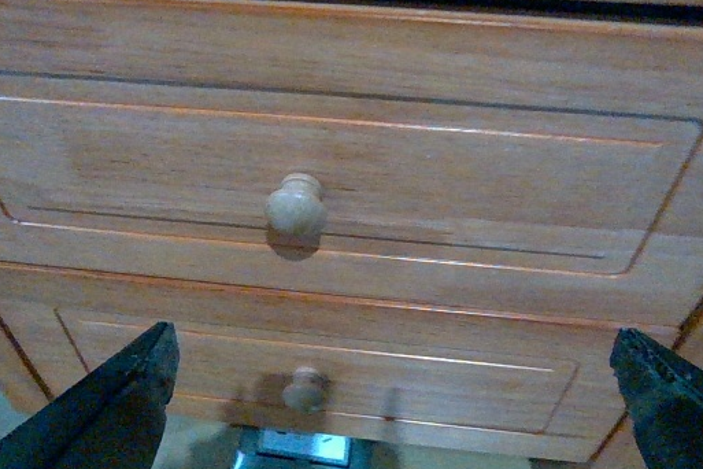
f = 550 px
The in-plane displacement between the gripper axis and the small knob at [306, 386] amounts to 3.0 cm left and 16.0 cm down.
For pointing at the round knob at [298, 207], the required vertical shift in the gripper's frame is down.
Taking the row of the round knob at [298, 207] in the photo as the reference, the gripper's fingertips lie below it.
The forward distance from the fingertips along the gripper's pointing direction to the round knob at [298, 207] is 11.0 cm.
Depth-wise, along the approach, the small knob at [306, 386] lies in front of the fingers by 14.6 cm.
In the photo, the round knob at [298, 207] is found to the left of the gripper.
